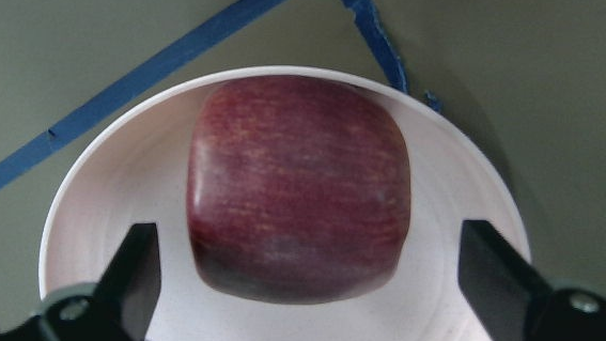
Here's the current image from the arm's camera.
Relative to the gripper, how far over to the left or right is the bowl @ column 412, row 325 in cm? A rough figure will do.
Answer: right: 5 cm
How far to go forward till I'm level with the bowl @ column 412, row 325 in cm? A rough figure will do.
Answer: approx. 6 cm
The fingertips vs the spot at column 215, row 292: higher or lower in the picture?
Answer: higher
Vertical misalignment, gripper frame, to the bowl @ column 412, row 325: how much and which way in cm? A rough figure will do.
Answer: down: 7 cm
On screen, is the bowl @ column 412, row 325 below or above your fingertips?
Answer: below
